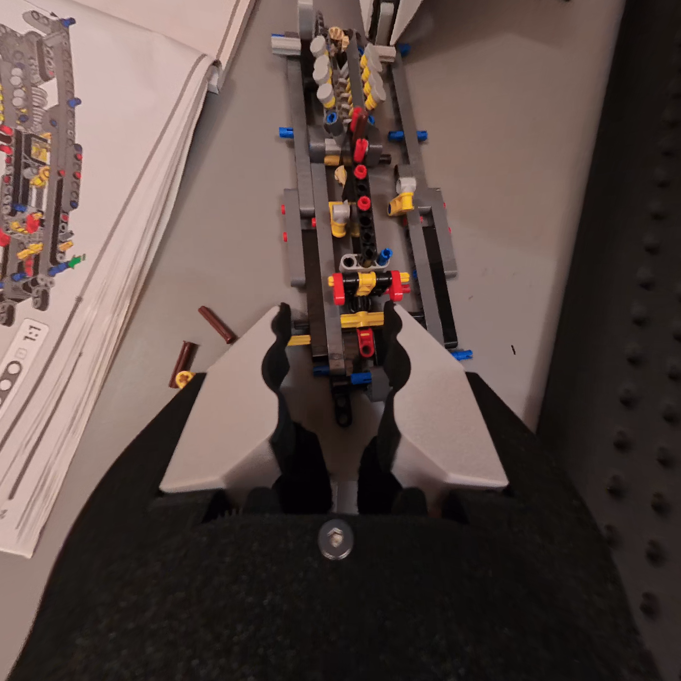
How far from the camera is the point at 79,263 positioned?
0.14 meters

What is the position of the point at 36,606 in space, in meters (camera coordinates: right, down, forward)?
(-0.132, 0.115, 0.124)

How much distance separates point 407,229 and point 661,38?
0.22m

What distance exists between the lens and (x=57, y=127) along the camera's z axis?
148mm

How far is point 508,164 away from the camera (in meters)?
0.18

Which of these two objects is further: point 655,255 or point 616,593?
point 655,255

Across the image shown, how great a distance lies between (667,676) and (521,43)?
35.9cm

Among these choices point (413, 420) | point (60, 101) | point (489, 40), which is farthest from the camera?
point (489, 40)

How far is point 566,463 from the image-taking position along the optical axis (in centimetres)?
13.9

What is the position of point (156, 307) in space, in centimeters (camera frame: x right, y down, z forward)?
(-9.6, -1.7, 14.9)

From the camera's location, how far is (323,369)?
141 millimetres

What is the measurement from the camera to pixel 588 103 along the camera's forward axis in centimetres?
19.7

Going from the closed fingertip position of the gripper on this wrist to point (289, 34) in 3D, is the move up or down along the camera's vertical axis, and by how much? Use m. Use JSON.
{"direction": "up", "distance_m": 0.164}

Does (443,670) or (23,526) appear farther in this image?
(23,526)

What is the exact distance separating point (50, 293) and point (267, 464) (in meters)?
0.15

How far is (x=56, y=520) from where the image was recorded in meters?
0.13

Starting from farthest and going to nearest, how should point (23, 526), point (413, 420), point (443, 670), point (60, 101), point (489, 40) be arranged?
point (489, 40) > point (60, 101) > point (23, 526) > point (413, 420) > point (443, 670)

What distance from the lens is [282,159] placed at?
0.17 m

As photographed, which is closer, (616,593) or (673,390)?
(616,593)

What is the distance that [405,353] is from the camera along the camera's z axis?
10.1cm

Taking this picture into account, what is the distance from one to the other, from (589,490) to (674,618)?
0.06 metres

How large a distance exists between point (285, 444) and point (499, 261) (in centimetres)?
16.5

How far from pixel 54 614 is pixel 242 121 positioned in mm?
214

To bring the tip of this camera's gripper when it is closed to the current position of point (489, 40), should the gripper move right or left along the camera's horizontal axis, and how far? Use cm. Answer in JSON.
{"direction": "right", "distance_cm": 10.3}

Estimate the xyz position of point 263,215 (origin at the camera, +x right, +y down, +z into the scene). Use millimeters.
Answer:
(-44, -71, 162)

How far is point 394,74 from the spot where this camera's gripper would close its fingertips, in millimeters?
157

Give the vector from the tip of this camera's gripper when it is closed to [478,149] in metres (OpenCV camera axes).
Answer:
(0.088, -0.107, 0.030)
